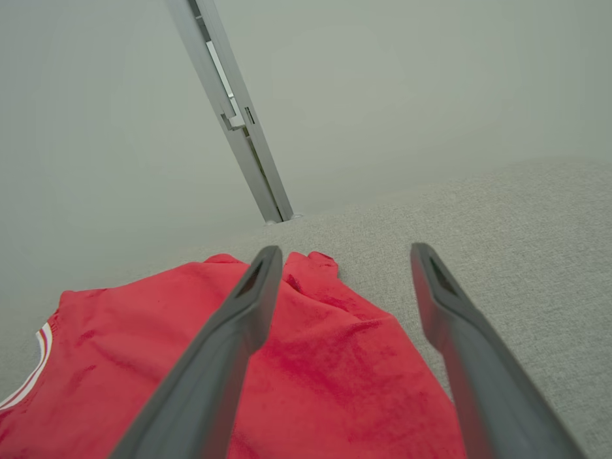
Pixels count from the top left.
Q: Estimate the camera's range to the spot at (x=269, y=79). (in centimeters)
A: About 65.0 centimeters.
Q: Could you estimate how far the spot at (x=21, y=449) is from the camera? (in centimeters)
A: About 25.2 centimeters.
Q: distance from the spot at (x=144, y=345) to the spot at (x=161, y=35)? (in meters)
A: 0.590 meters or so.
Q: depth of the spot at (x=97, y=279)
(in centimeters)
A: The depth is 50.9 centimeters.
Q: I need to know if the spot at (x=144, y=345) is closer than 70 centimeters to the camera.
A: Yes
